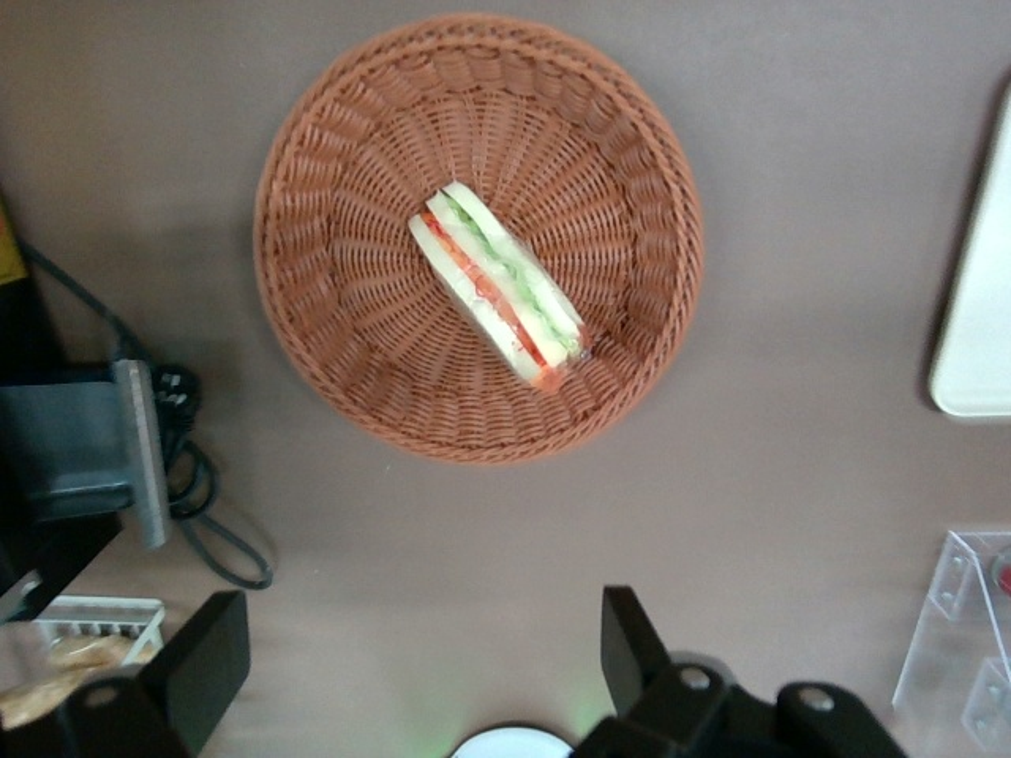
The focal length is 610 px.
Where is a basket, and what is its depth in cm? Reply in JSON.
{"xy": [334, 332], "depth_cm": 45.3}
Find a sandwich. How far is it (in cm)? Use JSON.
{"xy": [498, 308], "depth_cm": 36.6}
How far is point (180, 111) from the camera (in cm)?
41.8
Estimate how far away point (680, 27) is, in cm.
39.4
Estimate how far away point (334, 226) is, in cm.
43.7
